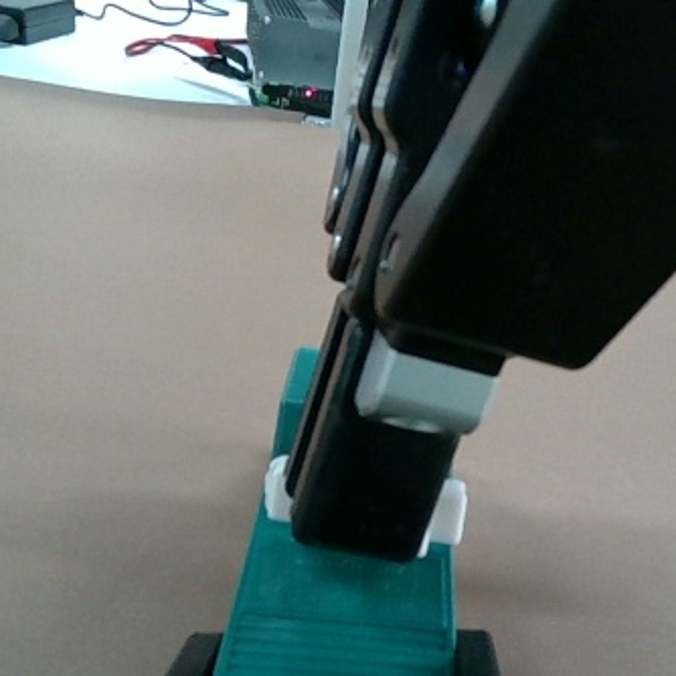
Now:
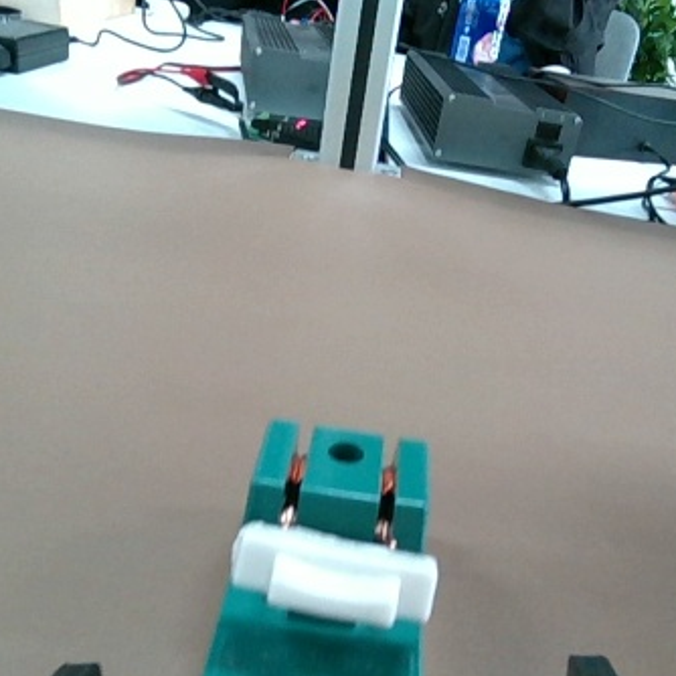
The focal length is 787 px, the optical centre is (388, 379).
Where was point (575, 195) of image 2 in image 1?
hidden
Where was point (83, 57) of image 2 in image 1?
[90, 30]
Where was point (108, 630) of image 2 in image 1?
[144, 554]
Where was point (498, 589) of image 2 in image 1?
[524, 521]
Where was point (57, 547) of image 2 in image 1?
[90, 479]
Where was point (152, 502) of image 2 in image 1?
[181, 439]
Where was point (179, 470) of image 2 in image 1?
[205, 410]
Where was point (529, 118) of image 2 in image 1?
hidden
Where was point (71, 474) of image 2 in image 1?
[100, 413]
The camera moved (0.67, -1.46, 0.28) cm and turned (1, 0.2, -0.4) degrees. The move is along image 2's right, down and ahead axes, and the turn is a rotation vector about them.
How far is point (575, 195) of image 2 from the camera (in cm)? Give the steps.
Match in image 1: hidden, so can't triangulate
Depth by eye ≈ 62.3 cm
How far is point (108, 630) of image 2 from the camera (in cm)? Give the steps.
Match in image 1: (144, 554)
Lens distortion: small
Without the rotation = (144, 554) rotated by (-1, -0.2, 0.4) degrees = (139, 567)
Shift in y = 567 - 630 = -63 px
Pixels from centre = 567 - 379 = 188 px
Depth = (focal length * move down - pixels from centre * move ahead) / shift = (787 * (-1.46) - 188 * 0.28) / (-63) = (-1149.02 - 52.64) / (-63) = -1201.66 / (-63) = 19.1 cm
